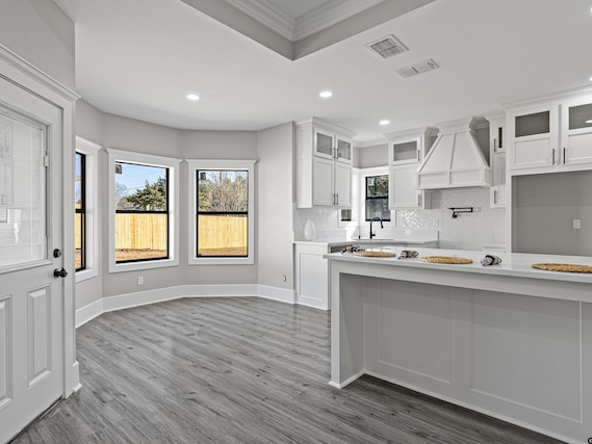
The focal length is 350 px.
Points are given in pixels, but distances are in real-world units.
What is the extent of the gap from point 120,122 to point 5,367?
3819 millimetres

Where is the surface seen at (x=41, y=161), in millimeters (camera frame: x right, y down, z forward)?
(-1660, -393, 2225)

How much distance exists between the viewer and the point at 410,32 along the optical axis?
2.78 meters

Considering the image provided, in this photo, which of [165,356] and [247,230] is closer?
[165,356]

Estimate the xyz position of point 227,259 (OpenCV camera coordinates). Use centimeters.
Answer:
(-113, 62, 569)

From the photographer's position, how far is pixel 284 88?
394 centimetres

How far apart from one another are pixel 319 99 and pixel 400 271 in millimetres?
2710

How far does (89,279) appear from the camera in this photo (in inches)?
173

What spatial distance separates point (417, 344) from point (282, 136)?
3.78 meters

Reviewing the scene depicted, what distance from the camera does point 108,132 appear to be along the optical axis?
15.6 feet

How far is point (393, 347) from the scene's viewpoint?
2.67 meters

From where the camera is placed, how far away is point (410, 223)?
628 centimetres

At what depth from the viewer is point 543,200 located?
4.64m

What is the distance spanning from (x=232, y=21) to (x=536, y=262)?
2.77 meters

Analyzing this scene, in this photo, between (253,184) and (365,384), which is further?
(253,184)

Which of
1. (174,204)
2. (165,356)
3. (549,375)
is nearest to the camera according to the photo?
(549,375)

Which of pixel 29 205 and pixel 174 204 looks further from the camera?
pixel 174 204

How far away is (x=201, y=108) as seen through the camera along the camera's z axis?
4.61 metres

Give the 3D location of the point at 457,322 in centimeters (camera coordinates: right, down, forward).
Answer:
(108, 68, 234)

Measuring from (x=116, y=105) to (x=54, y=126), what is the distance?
2.38m

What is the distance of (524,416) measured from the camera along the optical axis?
210cm

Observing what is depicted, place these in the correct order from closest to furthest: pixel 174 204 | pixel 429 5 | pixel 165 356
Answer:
pixel 429 5 → pixel 165 356 → pixel 174 204

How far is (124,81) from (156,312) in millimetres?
2915
